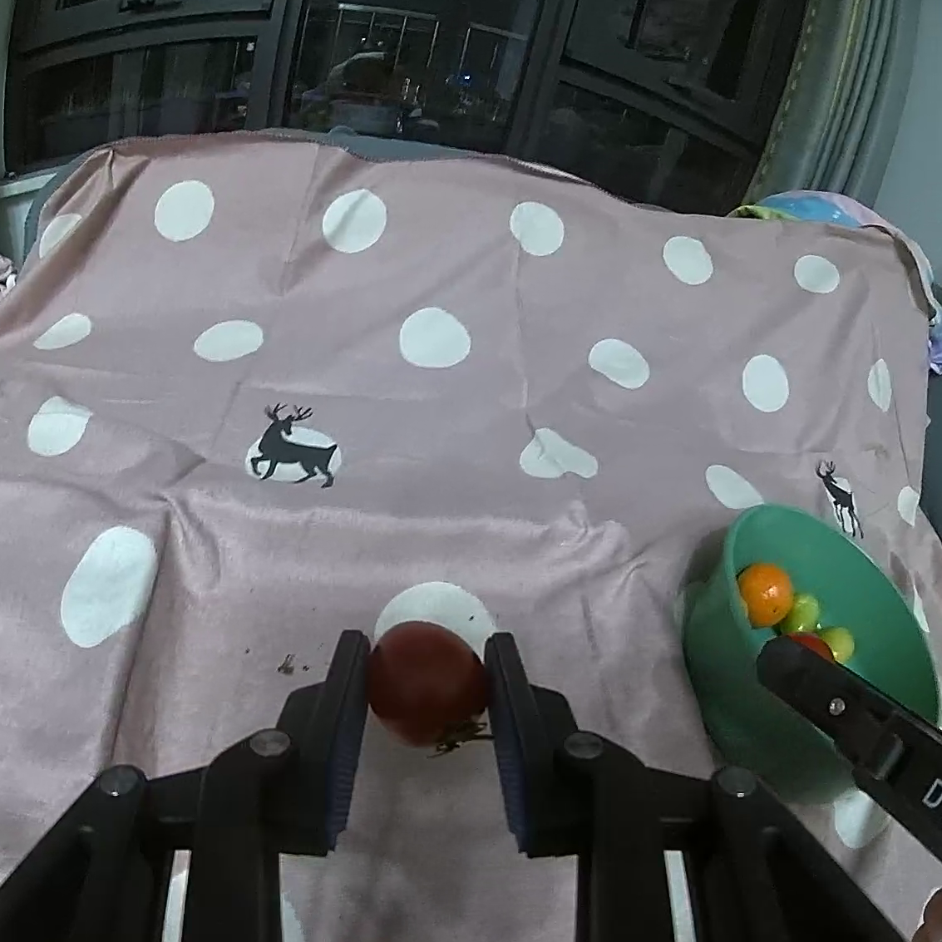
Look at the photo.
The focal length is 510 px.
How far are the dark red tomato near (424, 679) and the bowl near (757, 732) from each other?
19.9 centimeters.
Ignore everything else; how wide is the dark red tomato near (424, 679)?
2.6 centimeters.
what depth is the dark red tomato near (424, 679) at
10.7 centimeters.
